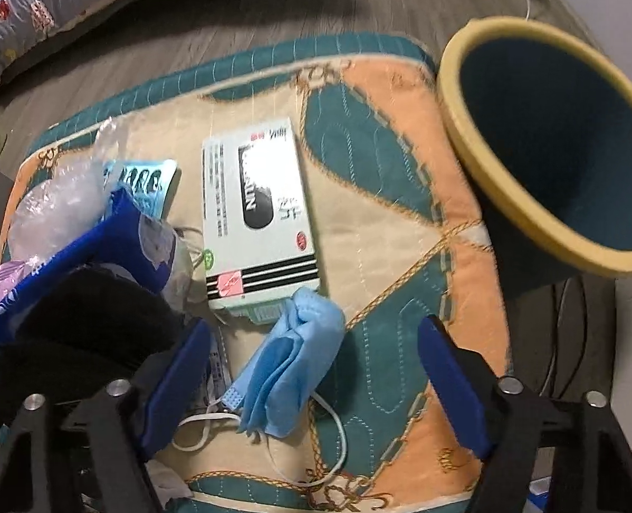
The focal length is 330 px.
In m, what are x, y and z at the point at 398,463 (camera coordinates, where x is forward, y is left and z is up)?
(0.149, -0.045, -0.115)

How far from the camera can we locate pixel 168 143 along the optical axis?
0.823ft

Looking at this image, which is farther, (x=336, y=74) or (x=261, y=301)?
(x=336, y=74)

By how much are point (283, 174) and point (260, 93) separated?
96 millimetres

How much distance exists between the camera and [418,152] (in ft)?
0.668

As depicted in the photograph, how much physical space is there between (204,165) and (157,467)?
212mm

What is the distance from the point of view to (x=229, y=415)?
16.6 centimetres

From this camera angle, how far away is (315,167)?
0.216 m

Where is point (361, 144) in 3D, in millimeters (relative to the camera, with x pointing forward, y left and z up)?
(214, -32, 77)

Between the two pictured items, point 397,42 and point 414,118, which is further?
point 397,42

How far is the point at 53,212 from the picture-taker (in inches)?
6.51

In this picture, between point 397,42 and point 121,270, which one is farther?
point 397,42

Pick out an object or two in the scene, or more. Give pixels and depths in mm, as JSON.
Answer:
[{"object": "patterned cushion", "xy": [403, 190], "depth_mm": 197}, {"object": "blue face mask", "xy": [286, 369], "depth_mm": 138}, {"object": "white medicine box", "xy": [260, 211], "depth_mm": 196}, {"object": "trash bin", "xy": [562, 148], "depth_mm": 307}]

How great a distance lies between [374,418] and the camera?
0.160 meters

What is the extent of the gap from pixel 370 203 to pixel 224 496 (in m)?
0.211

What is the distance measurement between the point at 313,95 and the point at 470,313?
0.631 feet

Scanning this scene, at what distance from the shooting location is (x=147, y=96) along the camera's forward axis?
263mm

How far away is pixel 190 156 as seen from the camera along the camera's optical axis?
0.243 meters
